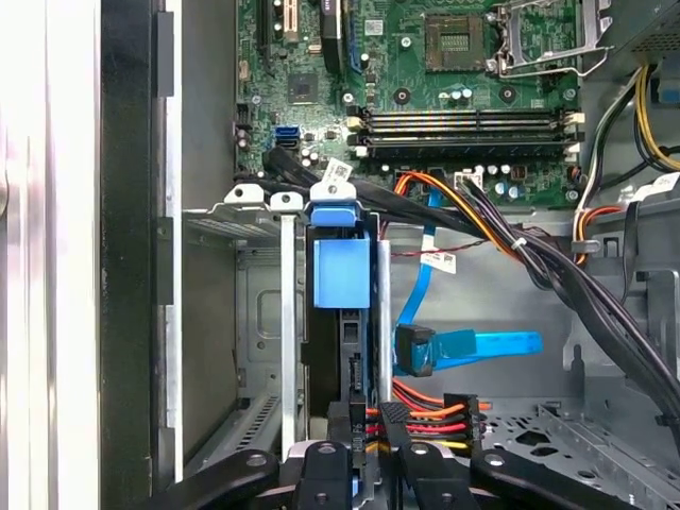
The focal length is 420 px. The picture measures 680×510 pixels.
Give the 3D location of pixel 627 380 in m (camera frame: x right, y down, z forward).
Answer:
(0.174, 0.073, 0.251)

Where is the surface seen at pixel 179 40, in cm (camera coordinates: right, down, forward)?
(-5.9, -8.1, 15.5)

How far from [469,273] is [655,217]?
0.12 metres

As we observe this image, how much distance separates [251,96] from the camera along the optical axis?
30.4 cm

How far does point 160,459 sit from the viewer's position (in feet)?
0.49

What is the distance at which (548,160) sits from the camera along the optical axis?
0.972 ft

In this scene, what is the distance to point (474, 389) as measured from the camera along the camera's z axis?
1.028 feet

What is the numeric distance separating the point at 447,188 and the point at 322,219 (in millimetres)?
123

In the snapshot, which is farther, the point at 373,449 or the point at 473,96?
the point at 473,96

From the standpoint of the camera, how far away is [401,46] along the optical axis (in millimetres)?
303

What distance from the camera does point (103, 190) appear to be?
0.15 meters

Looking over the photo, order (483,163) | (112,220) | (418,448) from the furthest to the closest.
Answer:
(483,163) > (112,220) > (418,448)

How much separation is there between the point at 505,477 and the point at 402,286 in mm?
217

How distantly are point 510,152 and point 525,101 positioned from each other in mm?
47

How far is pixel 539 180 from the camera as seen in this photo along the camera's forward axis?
296mm

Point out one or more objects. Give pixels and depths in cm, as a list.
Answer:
- disk (342, 271): 16.0 cm

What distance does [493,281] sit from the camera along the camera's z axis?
31.4 centimetres

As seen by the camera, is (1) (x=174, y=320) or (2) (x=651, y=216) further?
(2) (x=651, y=216)
